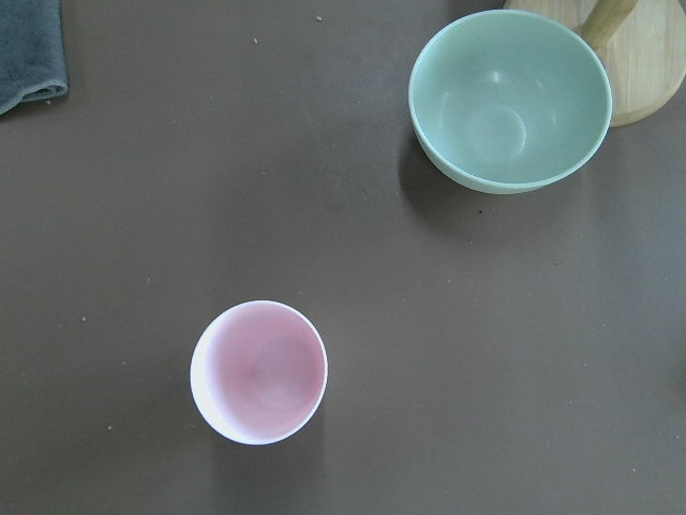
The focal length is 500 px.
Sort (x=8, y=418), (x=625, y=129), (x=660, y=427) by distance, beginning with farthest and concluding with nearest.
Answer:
(x=625, y=129) → (x=8, y=418) → (x=660, y=427)

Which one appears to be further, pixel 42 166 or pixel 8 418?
pixel 42 166

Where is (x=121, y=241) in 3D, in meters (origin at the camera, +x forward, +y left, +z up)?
(0.382, 0.171, 0.011)

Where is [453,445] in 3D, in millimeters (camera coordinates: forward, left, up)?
(335, -74, -128)

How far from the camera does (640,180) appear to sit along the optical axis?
373 millimetres

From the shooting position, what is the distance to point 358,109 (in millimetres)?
398

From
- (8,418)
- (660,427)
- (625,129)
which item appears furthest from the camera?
(625,129)

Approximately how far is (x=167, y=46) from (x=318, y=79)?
134 mm

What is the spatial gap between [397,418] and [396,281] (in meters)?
0.10

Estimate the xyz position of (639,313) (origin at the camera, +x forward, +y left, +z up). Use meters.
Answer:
(0.350, -0.208, -0.041)

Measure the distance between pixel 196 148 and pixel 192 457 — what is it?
232 mm

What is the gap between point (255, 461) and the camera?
0.34 meters

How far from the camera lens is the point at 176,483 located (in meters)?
0.34

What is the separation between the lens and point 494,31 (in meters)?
0.35

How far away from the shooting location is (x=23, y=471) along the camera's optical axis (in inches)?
13.60

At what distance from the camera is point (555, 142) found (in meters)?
0.36

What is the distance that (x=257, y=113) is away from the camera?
15.81 inches

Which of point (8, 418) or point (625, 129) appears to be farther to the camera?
point (625, 129)

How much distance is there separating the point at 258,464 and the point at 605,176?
1.077 ft

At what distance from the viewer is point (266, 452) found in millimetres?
341

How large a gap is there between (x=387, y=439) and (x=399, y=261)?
125 millimetres

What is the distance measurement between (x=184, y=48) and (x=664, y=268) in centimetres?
41.4

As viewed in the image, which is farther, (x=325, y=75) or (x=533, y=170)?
(x=325, y=75)
